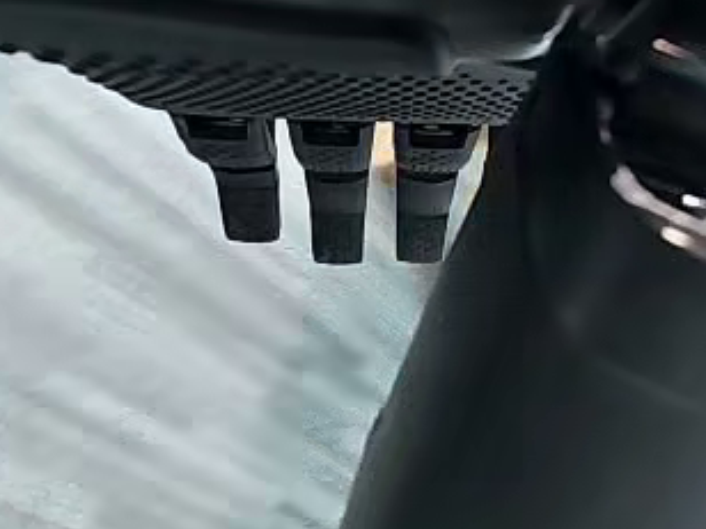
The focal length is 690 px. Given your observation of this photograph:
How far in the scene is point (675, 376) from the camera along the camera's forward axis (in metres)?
0.059

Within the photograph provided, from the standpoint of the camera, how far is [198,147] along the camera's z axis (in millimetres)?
134

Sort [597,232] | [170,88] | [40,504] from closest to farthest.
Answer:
[597,232] < [170,88] < [40,504]

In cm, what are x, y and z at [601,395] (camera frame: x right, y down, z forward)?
(2.3, 1.2, 6.2)

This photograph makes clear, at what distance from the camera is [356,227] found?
194 millimetres

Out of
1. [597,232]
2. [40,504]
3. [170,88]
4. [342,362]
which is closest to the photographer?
[597,232]

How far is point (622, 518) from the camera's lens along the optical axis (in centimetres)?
6.7

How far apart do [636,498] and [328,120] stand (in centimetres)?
6.6

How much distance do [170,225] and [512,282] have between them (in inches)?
30.76

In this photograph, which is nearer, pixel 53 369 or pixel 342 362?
pixel 53 369

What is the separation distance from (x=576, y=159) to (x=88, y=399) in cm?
70.8

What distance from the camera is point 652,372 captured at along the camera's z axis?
60mm

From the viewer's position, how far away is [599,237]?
58mm

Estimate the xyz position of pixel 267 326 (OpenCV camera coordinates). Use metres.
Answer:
(-0.106, 0.077, 0.881)

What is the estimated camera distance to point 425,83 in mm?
78

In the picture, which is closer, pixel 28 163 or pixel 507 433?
pixel 507 433

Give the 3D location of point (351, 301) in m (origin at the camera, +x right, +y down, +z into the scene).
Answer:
(0.000, 0.053, 1.014)

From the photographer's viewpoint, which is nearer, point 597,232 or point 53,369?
point 597,232

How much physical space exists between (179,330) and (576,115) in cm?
76.4

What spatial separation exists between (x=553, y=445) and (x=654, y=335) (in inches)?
0.60

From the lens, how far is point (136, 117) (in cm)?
80.9

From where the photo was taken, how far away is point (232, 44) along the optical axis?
62mm

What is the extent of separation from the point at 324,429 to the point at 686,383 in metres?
0.881
